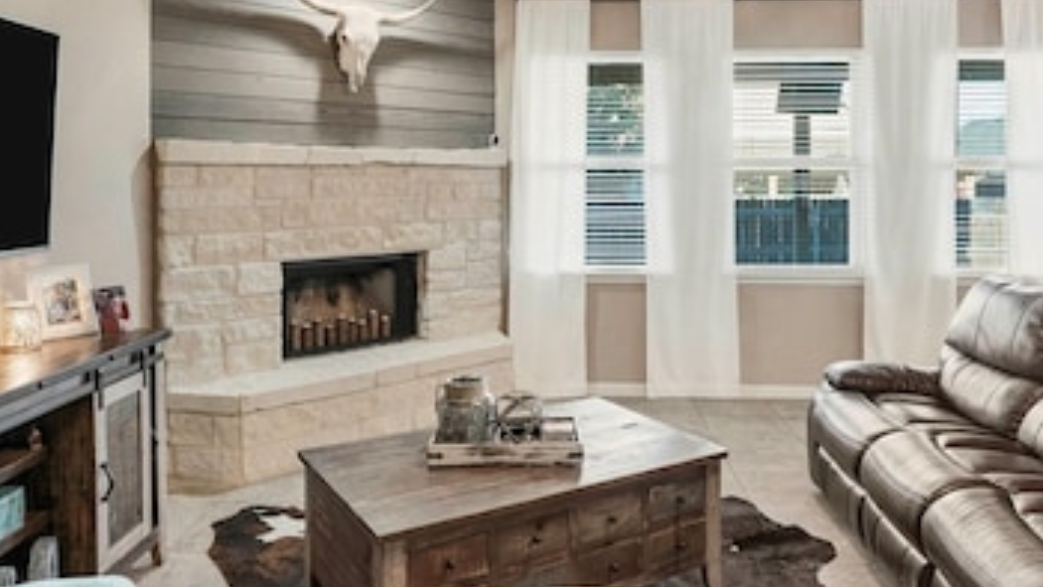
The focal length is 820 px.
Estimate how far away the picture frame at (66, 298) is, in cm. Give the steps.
Opposite edges: (56, 266), (66, 338)
Physical size ≈ 26.2 cm
Apparent size = sqrt((66 - 56)^2 + (338 - 266)^2) = 73 px
Distance from the camera = focal length * physical size / apparent size = 820 * 26.2 / 73 = 294.3 cm
